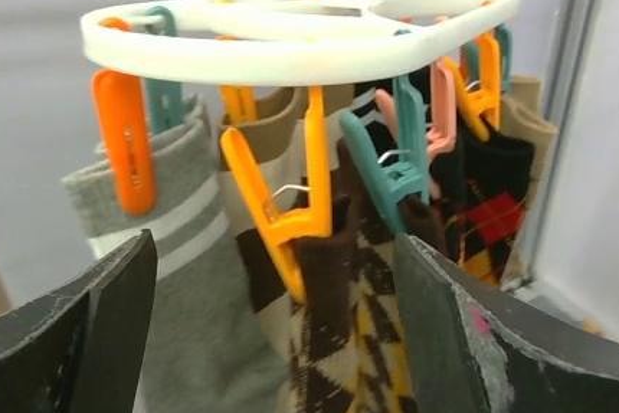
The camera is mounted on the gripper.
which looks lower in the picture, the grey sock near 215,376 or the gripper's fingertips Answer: the grey sock near 215,376
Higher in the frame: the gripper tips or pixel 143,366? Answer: the gripper tips
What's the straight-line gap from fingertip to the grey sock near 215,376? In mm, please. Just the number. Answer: 169
